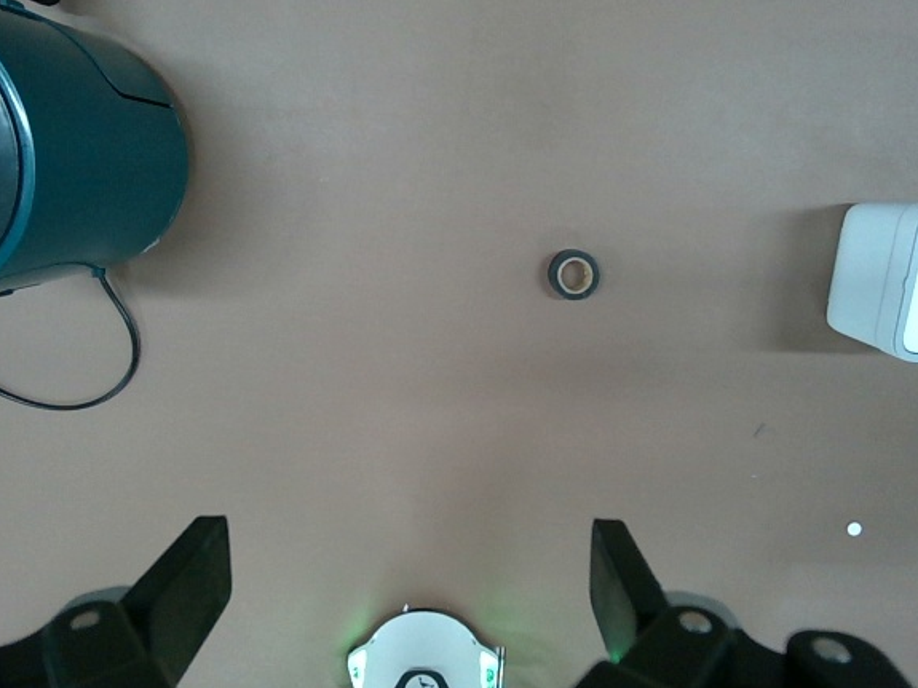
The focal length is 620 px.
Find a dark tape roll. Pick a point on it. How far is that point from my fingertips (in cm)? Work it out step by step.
Where the fingertips would meet: at (410, 560), depth ~ 16.4 cm
Dark tape roll: at (573, 288), depth ~ 67.6 cm
Forward = object depth - fingertip depth = 67.6 - 16.4 = 51.2 cm
Right of the fingertips ~ 14.7 cm
Down from the fingertips ~ -10.4 cm
Distance = sqrt(forward**2 + right**2 + down**2) = sqrt(51.2**2 + 14.7**2 + (-10.4)**2) = 54.3 cm
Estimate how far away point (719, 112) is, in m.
0.637
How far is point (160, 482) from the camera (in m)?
0.725
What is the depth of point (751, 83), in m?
0.631
